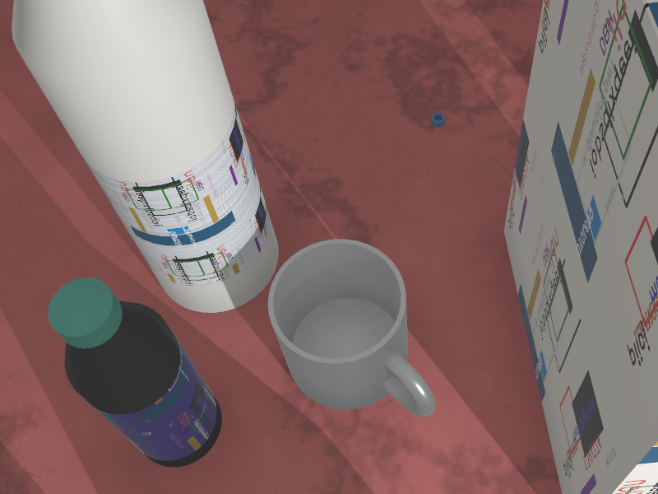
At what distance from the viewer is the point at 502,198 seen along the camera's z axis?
56.2 cm

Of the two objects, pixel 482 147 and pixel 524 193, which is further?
pixel 482 147

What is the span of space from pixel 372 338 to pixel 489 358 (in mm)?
76

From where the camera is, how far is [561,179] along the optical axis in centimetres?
37.4

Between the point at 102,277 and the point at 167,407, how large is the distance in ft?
0.584

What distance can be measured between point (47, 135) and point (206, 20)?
1.031 feet

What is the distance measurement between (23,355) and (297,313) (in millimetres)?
193

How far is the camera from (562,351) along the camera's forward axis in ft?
1.356

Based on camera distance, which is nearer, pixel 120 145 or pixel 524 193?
pixel 120 145

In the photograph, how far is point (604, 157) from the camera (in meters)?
0.304

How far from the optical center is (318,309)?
1.729 ft

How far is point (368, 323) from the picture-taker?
0.518 metres

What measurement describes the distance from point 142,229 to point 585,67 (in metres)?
0.258

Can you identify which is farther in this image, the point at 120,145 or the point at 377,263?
the point at 377,263

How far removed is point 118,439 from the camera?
50.0 cm

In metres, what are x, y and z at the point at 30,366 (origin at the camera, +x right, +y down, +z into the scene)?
(-0.202, 0.081, 0.532)

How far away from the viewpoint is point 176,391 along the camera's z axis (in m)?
0.414

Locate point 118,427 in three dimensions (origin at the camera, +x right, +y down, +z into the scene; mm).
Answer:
(-114, 98, 426)

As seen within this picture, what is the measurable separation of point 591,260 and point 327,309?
0.223 meters

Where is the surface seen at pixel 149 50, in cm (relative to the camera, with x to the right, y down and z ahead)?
(-7.8, -8.5, 34.0)

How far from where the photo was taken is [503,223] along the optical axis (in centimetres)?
55.1

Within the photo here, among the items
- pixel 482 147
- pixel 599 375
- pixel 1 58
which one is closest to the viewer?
pixel 599 375

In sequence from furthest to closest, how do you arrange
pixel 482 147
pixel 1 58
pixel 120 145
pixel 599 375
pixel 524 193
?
pixel 1 58 → pixel 482 147 → pixel 524 193 → pixel 120 145 → pixel 599 375
